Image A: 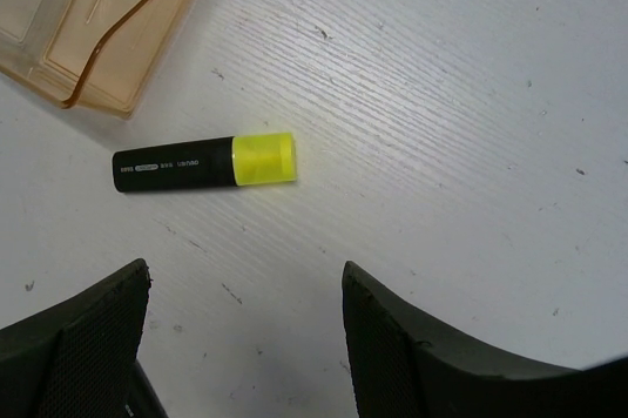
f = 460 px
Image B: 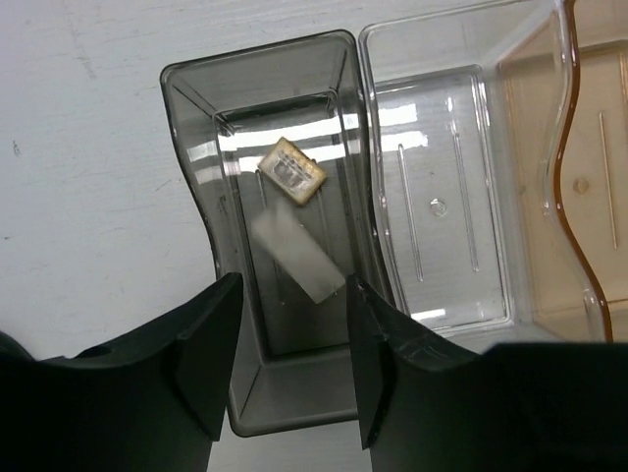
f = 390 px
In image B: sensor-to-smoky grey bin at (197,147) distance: 17.6 centimetres
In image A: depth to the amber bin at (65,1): 27.4 centimetres
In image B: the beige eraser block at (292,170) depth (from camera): 20.7 centimetres
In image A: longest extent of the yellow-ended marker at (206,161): 10.5 centimetres
